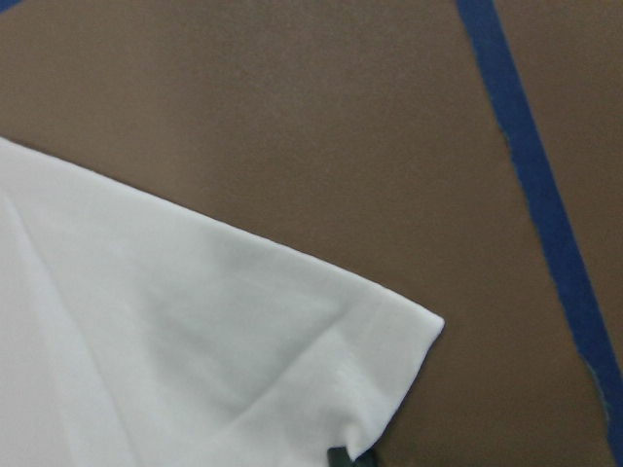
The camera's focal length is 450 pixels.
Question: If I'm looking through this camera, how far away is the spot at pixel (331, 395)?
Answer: About 6.0 in

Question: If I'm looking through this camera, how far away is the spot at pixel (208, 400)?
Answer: About 6.3 in

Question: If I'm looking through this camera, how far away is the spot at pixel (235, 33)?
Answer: About 5.9 in

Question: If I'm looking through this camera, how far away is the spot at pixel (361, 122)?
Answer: About 5.7 in

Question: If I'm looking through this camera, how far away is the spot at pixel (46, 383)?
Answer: About 6.6 in

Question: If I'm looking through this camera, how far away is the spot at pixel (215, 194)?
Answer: About 6.1 in

